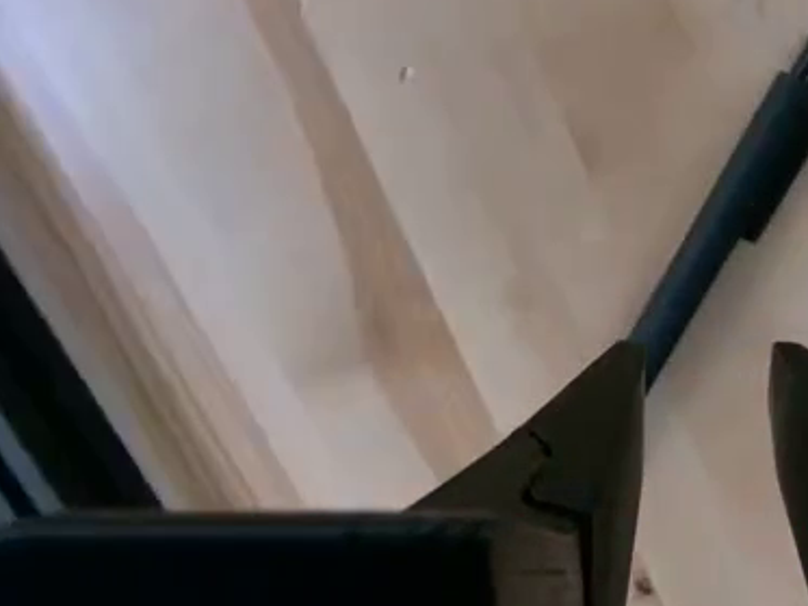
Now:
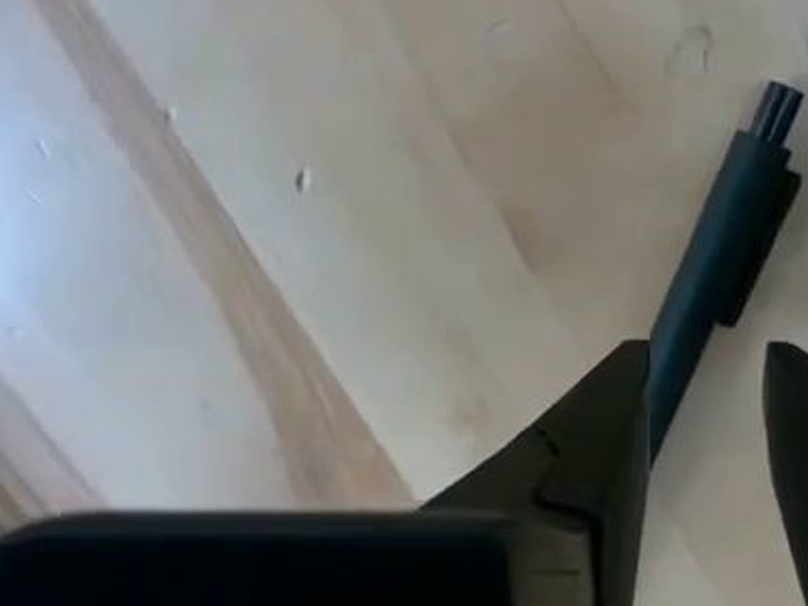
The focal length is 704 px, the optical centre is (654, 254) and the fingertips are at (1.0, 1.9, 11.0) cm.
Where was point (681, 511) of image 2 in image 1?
[689, 409]
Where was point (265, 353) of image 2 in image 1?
[353, 219]
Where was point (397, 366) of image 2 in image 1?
[463, 245]
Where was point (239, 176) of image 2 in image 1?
[352, 65]
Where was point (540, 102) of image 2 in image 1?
[613, 31]
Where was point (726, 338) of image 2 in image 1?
[747, 253]
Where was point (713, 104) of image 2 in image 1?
[761, 46]
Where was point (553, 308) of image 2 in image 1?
[602, 209]
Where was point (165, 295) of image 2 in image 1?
[279, 164]
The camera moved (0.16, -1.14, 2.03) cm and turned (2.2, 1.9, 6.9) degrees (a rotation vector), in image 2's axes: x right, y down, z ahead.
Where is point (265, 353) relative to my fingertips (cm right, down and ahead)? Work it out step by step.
Same point in image 1: (353, 219)
Lens distortion: small
Corrected for the turn = (353, 219) rotated by (-2.2, -1.9, -6.9) degrees = (325, 284)
Parallax in y = 284 − 353 = -69 px
Pixels from centre = 284 − 254 = 30 px
Depth = (focal length × move down − pixels from centre × move ahead) / parallax = (704 × (-1.14) − 30 × 2.03) / (-69) = (-802.56 − 60.9) / (-69) = -863.46 / (-69) = 12.5 cm
Right of the camera = (x − centre x) × depth / focal length = (265 − 654) × 12.5 / 704 = -6.9 cm
Down from the camera = (y − centre y) × depth / focal length = (353 − 254) × 12.5 / 704 = 1.8 cm
From the fingertips = (right, down, depth) − fingertips = (-6.9, 1.8, 12.5) − (1.0, 1.9, 11.0) = (-7.9, -0.1, 1.5) cm
Would closing now pinch that exact spot? no
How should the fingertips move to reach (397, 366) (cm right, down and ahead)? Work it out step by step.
Same point in image 1: (463, 245)
Lens distortion: small
Corrected for the turn = (463, 245) rotated by (-2.2, -1.9, -6.9) degrees = (440, 297)
Parallax in y = 297 − 366 = -69 px
Pixels from centre = 297 − 254 = 43 px
Depth = (focal length × move down − pixels from centre × move ahead) / parallax = (704 × (-1.14) − 43 × 2.03) / (-69) = (-802.56 − 87.29) / (-69) = -889.85 / (-69) = 12.9 cm
Right of the camera = (x − centre x) × depth / focal length = (397 − 654) × 12.9 / 704 = -4.7 cm
Down from the camera = (y − centre y) × depth / focal length = (366 − 254) × 12.9 / 704 = 2.1 cm
From the fingertips = (right, down, depth) − fingertips = (-4.7, 2.1, 12.9) − (1.0, 1.9, 11.0) = (-5.7, 0.2, 1.9) cm
Would closing now pinch that exact spot? no
